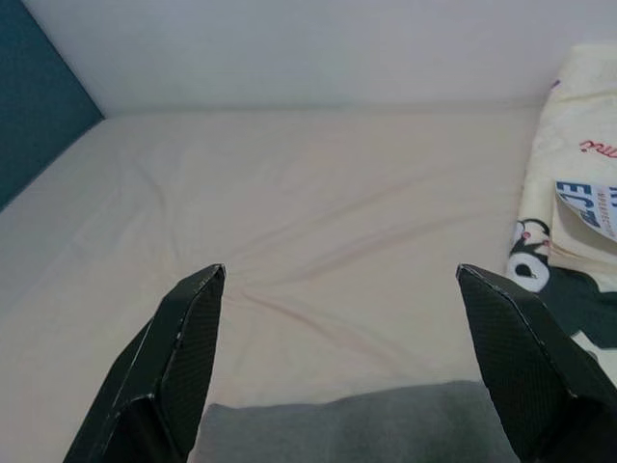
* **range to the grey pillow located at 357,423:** 36.4 cm.
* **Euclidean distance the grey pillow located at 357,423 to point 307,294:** 22.0 cm.
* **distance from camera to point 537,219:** 51.5 cm.
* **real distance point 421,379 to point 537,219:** 26.2 cm.
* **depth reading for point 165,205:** 80.3 cm.
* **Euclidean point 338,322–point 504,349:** 44.5 cm.
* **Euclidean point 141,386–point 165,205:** 78.6 cm.
